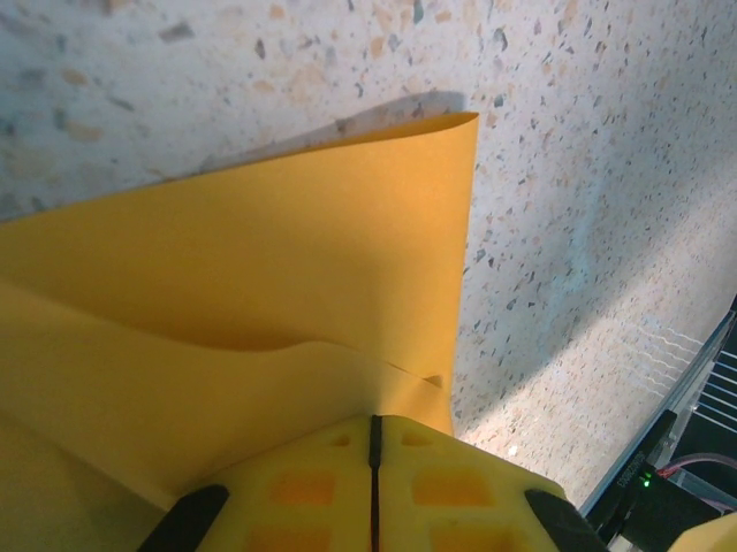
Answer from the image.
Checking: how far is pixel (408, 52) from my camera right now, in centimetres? Roughly 6.5 centimetres
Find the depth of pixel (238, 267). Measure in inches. Roughly 2.3 inches
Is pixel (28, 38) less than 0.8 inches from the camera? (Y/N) N
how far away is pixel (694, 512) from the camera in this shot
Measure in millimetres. Roughly 350 millimetres
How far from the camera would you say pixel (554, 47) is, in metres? Roughly 0.089 metres
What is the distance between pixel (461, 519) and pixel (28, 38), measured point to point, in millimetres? Roughly 68 millimetres
